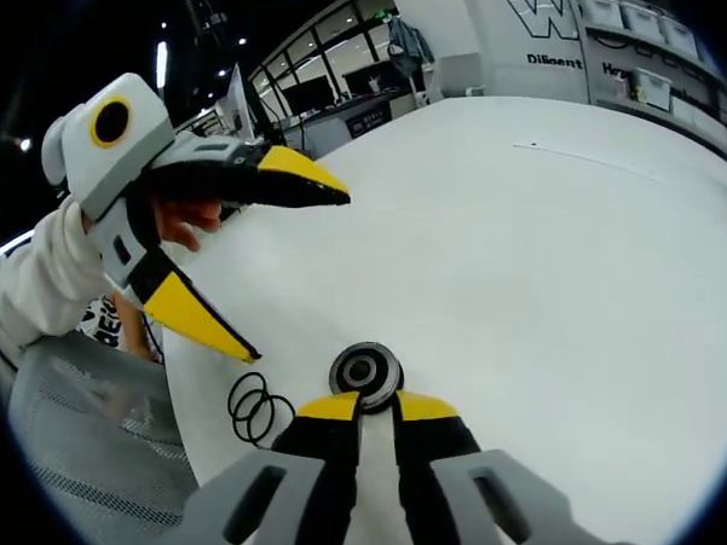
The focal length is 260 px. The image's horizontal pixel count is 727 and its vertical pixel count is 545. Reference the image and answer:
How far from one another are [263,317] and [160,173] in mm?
158

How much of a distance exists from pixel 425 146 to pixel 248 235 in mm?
348

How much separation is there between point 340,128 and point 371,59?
199.5cm

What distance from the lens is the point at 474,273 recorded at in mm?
178

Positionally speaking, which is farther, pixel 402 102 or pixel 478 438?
pixel 402 102

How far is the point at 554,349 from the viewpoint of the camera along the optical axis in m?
0.113

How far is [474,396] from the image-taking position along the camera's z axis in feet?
0.382

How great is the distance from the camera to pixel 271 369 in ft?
0.585

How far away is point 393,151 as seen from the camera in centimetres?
45.0

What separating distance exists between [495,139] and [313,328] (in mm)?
420

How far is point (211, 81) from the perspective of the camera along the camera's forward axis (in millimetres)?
3317

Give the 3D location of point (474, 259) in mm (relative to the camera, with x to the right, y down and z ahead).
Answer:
(87, -10, 187)

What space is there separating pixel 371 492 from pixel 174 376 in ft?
0.787

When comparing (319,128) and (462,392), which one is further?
(319,128)

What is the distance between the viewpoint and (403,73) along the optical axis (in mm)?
1828

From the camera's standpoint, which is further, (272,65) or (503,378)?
(272,65)

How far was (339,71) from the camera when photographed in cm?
312.3

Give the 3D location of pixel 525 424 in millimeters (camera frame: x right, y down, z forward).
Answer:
(81, 77, 93)

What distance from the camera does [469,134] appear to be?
1.355ft

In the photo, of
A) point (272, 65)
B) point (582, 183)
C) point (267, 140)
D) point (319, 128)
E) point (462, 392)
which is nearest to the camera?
point (462, 392)

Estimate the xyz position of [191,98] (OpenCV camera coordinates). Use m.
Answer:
(-0.614, -0.615, 0.592)

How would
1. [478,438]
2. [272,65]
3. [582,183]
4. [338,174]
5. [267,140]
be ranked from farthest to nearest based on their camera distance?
[272,65] → [267,140] → [338,174] → [582,183] → [478,438]

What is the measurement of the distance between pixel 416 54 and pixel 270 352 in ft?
8.209
